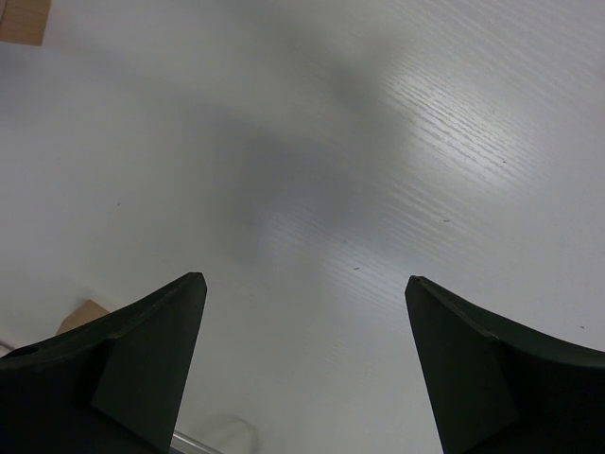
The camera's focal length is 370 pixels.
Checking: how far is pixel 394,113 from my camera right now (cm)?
Around 21.8 centimeters.
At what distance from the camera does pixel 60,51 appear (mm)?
Around 231 millimeters.
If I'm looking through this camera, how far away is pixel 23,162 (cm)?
Around 26.4 centimeters.
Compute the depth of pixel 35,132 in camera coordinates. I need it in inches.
Around 10.0 inches.
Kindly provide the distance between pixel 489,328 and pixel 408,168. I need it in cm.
Around 15.3 centimeters.
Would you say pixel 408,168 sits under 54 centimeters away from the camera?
Yes.
